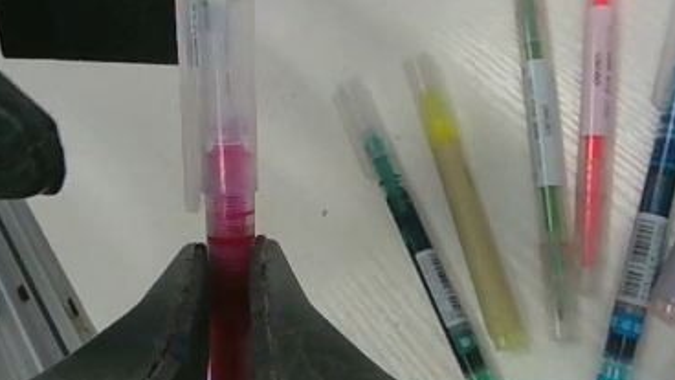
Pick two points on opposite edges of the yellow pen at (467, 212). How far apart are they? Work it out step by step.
True span ≈ 12.2 cm
Edge pixels: (416, 58), (512, 349)
Span in pixels = √((512 - 416)² + (349 - 58)²) = 306 px
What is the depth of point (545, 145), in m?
0.258
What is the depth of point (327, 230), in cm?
30.9
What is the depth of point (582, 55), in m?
0.264
